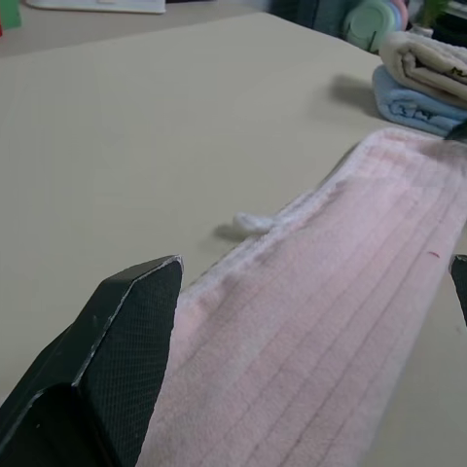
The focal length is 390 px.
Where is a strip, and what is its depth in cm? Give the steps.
Position in the image: (340, 293)
Edge pixels: (212, 266), (408, 353)
Span in pixels = sqrt((408 - 212)^2 + (353 - 266)^2) = 214 px
Real span ≈ 12.0 cm
Depth = focal length * real span / span in pixels = 390 * 12.0 / 214 = 21.9 cm
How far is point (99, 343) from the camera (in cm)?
6.1
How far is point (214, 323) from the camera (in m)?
0.20
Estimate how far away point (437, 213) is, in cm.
31.8
